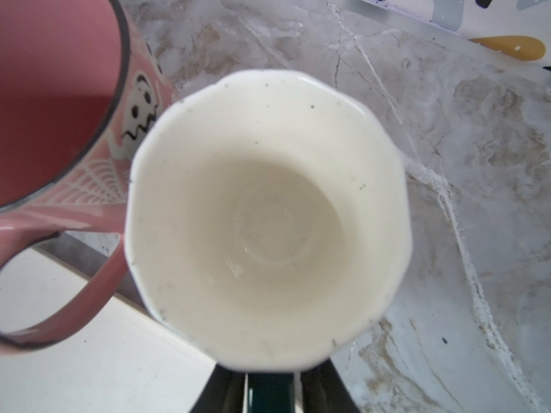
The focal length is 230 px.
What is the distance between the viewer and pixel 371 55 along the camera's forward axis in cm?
20.2

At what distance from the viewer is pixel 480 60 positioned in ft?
0.68

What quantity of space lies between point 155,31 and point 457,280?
31.6cm

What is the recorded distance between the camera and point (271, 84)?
2.95 inches

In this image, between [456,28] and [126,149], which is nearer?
[126,149]

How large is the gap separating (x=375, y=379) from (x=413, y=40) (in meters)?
0.26

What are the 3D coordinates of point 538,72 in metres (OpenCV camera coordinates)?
(0.234, -0.112, 0.209)

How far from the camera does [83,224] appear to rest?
8.6 cm

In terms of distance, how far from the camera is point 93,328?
0.17 m

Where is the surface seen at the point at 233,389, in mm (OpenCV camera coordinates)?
(-12, 48, 66)

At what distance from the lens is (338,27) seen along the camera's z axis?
0.21 metres

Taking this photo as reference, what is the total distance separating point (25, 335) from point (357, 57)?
259 mm

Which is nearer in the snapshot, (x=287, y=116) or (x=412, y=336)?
(x=287, y=116)

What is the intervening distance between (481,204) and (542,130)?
0.08 metres

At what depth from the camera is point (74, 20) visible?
89 millimetres

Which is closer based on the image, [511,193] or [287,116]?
[287,116]

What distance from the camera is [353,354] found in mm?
166

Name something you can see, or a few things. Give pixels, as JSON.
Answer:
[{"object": "pink mug", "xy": [19, 107]}]
